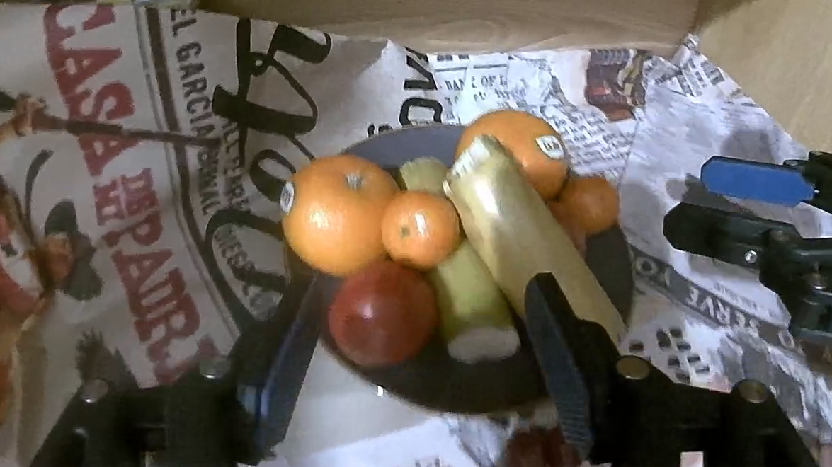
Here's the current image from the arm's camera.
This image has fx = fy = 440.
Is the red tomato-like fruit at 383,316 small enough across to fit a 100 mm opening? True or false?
True.

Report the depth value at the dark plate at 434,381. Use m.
0.178 m.

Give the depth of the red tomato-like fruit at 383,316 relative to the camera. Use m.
0.165 m.

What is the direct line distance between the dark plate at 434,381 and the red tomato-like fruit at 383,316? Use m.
0.044 m.

